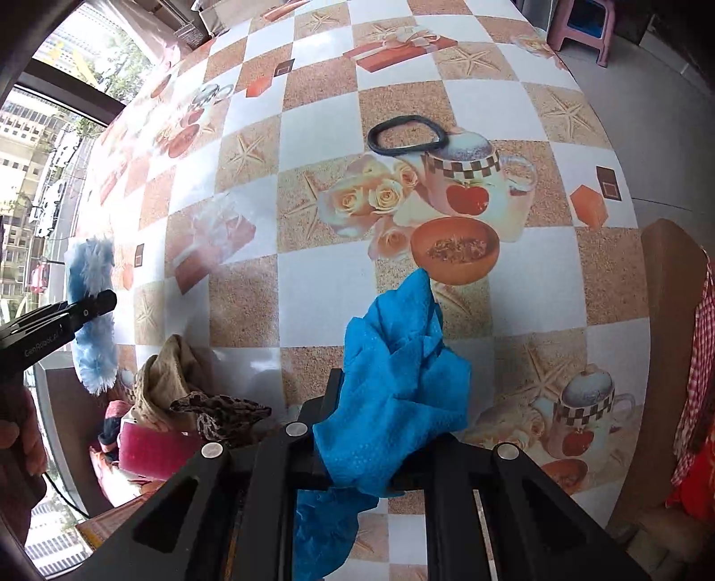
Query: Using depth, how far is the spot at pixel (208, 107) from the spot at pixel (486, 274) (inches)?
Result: ~12.6 inches
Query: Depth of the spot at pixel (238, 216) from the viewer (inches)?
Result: ~7.5 inches
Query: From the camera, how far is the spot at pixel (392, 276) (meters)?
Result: ~0.160 meters
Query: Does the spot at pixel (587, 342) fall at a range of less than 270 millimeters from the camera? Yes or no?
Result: yes
